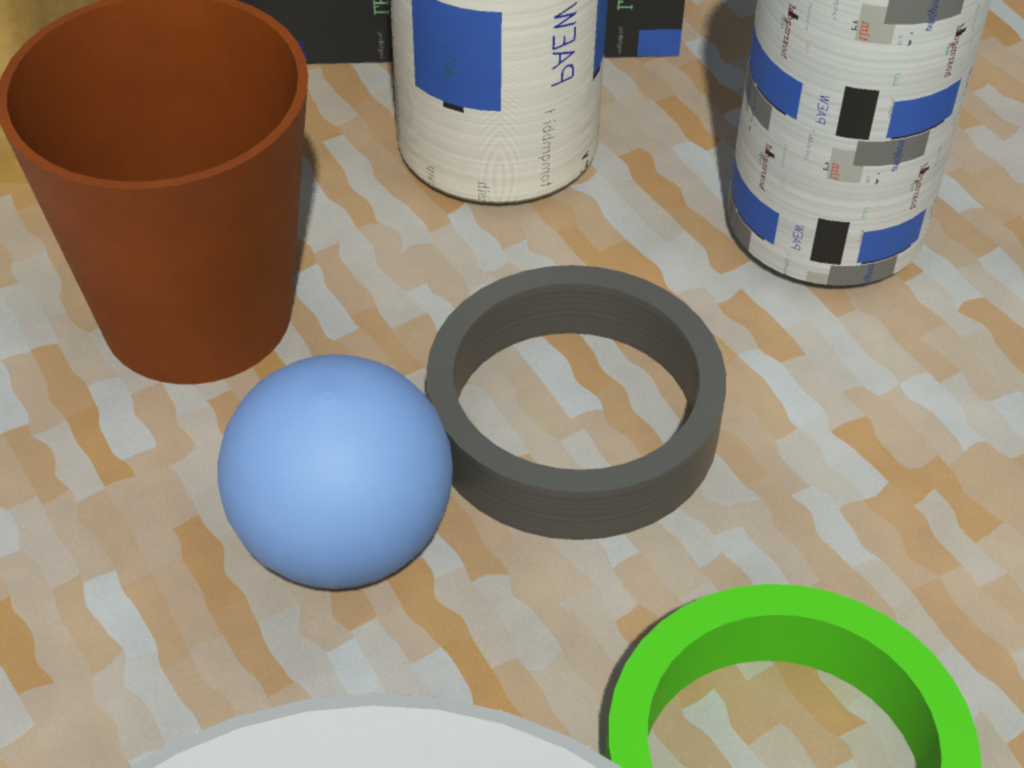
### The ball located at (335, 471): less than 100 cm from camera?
yes

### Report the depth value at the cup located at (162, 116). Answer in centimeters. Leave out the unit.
54.6

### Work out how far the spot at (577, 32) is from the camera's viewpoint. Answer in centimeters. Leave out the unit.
55.3

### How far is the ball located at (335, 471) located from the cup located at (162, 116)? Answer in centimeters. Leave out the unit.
16.2

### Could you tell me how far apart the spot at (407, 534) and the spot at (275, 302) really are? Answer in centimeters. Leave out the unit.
11.1

